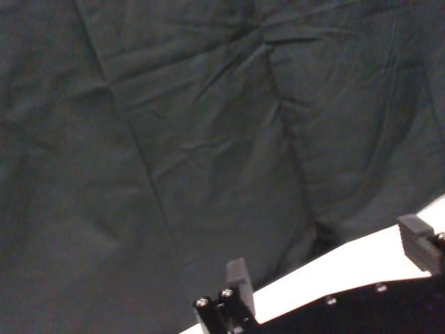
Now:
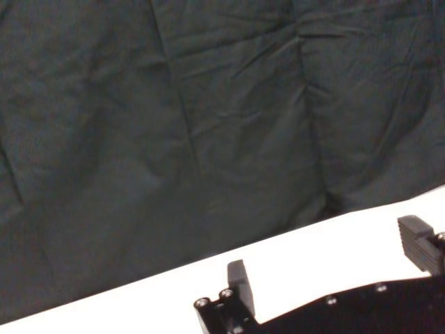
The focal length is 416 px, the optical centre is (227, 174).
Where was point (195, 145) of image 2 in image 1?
[158, 190]
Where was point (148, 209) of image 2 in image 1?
[104, 282]
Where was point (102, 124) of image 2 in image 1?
[28, 178]
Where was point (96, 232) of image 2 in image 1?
[36, 324]
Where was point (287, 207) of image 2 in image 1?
[276, 248]
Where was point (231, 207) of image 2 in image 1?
[210, 260]
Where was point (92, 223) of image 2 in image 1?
[28, 314]
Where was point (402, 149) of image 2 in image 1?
[396, 163]
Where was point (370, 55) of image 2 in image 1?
[350, 58]
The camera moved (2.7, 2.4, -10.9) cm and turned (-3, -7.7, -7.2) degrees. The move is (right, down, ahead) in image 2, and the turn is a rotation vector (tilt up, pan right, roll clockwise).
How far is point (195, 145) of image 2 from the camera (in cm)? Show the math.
Same point in image 1: (158, 190)
Lens distortion: small
With the camera's turn undone = (158, 190) rotated by (3, 7.7, 7.2) degrees = (214, 163)
Shift in x = 214 - 195 = 19 px
Pixels from centre = 214 - 227 = -13 px
Depth = (focal length · move right - pixels from centre · move ahead) / shift = (416 · 2.7 - (-13) · (-10.9)) / 19 = (1123.2 - 141.7) / 19 = 981.5 / 19 = 51.7 cm
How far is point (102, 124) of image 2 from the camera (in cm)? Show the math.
Same point in image 1: (28, 178)
Lens distortion: small
With the camera's turn undone = (28, 178) rotated by (3, 7.7, 7.2) degrees = (95, 136)
Shift in y = 136 - 124 = 12 px
Pixels from centre = 136 - 174 = -38 px
Depth = (focal length · move down - pixels from centre · move ahead) / shift = (416 · 2.4 - (-38) · (-10.9)) / 12 = (998.4 - 414.2) / 12 = 584.2 / 12 = 48.7 cm
